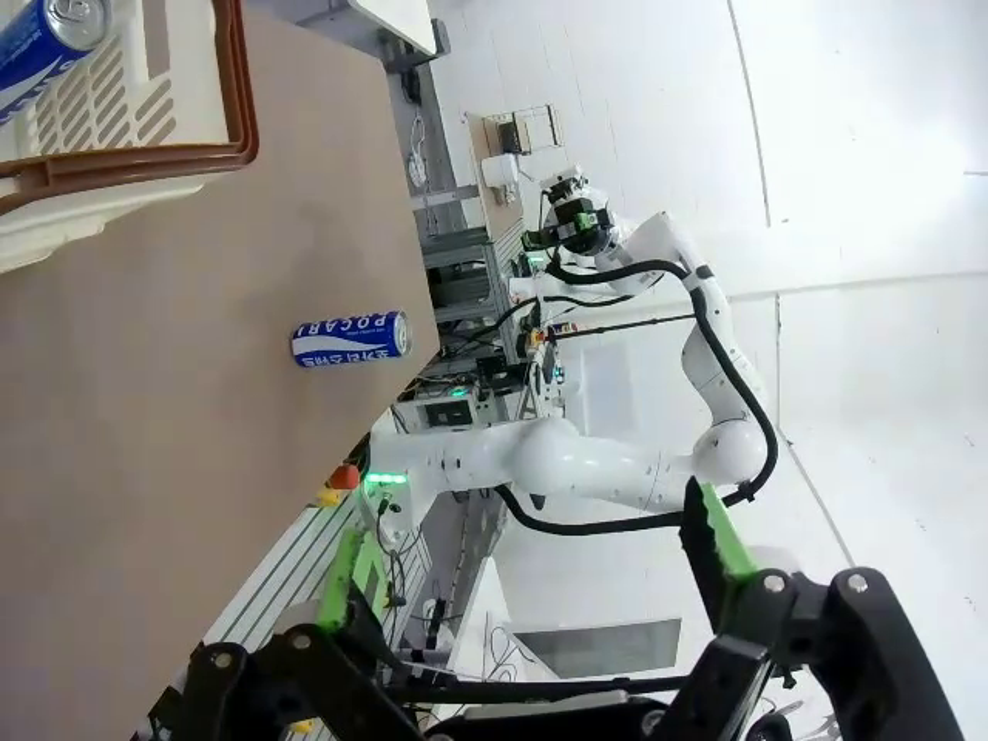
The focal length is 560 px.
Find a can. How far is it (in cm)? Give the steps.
Position in the image: (365, 338)
Edge pixels: (347, 318), (353, 361)
Apparent size = sqrt((353 - 347)**2 + (361 - 318)**2) = 43 px
Physical size ~ 4.8 cm
Depth = focal length * physical size / apparent size = 560 * 4.8 / 43 = 62.5 cm
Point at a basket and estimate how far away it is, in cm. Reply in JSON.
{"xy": [148, 119], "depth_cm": 24.1}
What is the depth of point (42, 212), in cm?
15.1
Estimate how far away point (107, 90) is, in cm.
23.8
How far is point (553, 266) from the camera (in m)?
0.99
